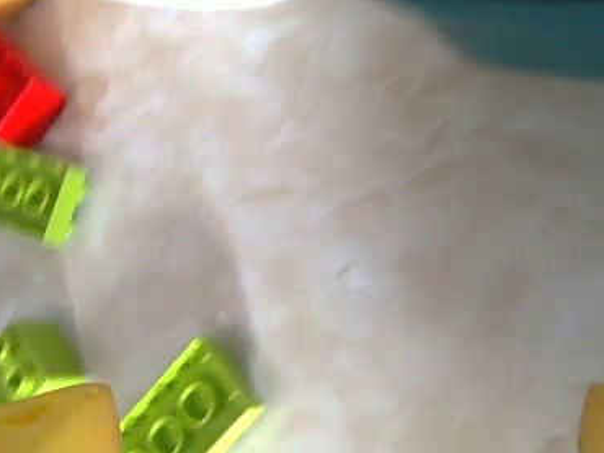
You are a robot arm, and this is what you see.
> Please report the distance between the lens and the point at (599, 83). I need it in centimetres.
18.6 centimetres
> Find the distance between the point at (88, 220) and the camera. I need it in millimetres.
270 millimetres
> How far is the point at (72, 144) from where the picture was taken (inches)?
11.2 inches
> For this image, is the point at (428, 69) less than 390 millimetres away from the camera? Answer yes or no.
yes
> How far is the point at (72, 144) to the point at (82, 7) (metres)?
0.069 metres
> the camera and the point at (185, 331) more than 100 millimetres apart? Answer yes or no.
yes
